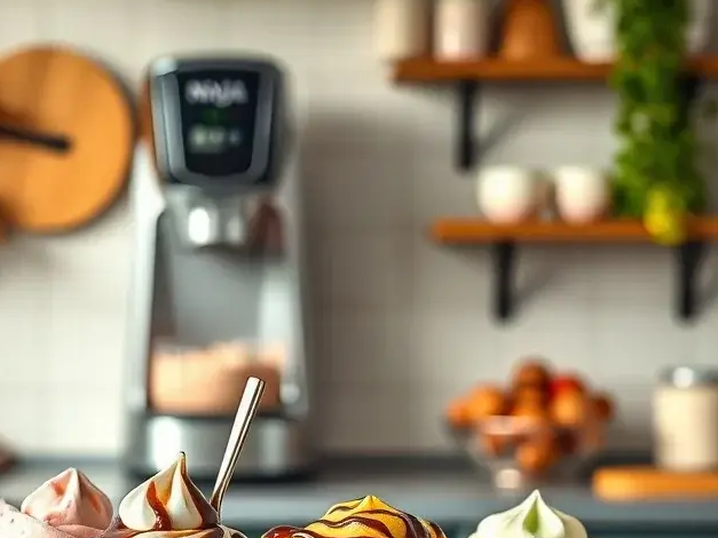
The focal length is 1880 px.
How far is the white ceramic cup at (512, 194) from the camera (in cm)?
323.6
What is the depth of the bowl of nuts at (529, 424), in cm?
305.9
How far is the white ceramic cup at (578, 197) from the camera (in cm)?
324.0
